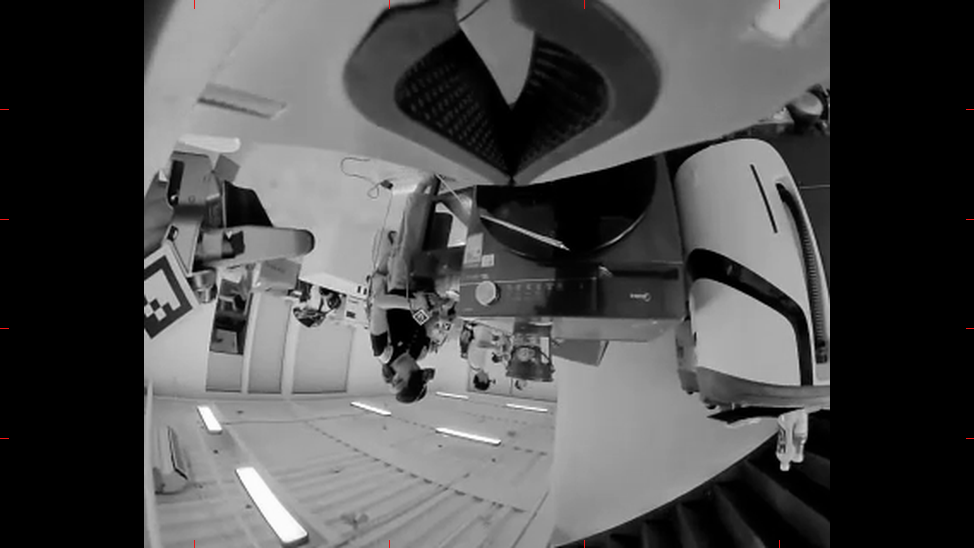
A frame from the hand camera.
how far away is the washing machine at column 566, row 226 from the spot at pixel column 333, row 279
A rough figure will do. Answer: Approx. 2.9 m.
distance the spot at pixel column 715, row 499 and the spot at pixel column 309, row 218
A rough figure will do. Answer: Approx. 4.3 m.
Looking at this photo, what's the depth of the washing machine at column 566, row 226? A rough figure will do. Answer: Approx. 0.6 m.
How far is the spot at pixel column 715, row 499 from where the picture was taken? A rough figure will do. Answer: Approx. 0.9 m.
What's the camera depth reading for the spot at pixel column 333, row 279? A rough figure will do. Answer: Approx. 2.8 m.
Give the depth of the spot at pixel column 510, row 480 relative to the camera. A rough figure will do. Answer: Approx. 2.7 m.
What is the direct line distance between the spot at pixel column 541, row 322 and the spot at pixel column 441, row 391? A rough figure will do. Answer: Approx. 5.0 m.
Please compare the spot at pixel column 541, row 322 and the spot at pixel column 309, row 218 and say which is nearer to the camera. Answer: The spot at pixel column 541, row 322.
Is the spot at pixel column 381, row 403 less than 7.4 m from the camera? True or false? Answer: True.
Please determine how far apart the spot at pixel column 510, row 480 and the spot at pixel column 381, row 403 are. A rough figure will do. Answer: Approx. 3.8 m.
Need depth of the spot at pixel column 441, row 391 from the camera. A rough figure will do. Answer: Approx. 5.0 m.
